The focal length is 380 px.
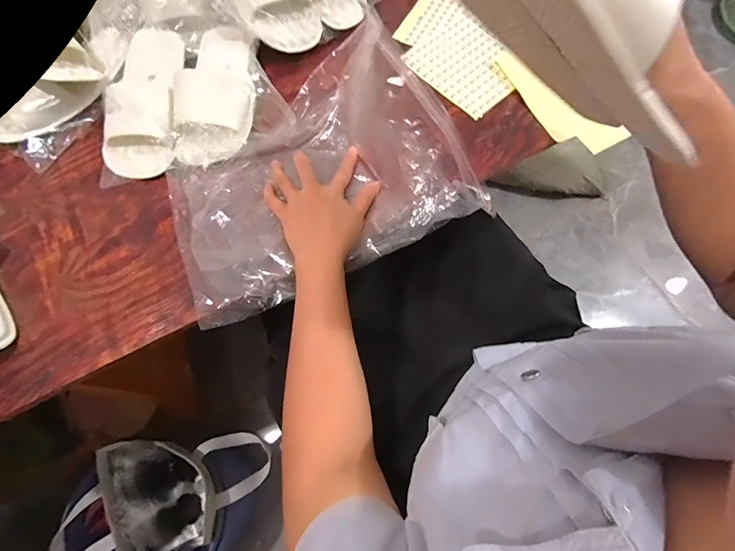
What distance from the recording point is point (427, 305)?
0.560 metres

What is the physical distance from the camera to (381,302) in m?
0.560

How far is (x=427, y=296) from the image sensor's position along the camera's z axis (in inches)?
22.12

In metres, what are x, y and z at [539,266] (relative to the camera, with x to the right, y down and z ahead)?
(0.264, -0.013, 0.588)

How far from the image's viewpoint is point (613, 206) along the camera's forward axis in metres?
1.268

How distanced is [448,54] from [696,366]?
0.541 meters

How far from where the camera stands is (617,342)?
0.887 feet

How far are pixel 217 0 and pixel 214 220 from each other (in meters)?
0.327

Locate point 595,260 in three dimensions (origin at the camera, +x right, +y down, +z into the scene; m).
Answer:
(0.743, -0.050, 1.246)

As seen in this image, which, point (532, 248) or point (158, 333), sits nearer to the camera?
point (158, 333)

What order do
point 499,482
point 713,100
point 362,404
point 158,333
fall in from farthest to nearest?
point 158,333 > point 362,404 > point 713,100 > point 499,482

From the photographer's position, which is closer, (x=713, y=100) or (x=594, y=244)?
(x=713, y=100)

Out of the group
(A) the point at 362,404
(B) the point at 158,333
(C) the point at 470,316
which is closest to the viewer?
(A) the point at 362,404

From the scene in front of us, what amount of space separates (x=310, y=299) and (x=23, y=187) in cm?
42.4

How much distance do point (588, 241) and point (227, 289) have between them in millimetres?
1228

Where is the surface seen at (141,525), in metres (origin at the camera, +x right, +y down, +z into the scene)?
(-0.435, 0.481, 0.735)

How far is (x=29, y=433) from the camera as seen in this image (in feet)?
3.103

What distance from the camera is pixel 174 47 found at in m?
0.547

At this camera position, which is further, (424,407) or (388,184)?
(388,184)

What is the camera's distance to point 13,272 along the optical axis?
1.482 feet

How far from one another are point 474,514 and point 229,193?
1.415 feet

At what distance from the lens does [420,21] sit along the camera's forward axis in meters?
0.605

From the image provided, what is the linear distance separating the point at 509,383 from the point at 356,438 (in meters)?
0.151
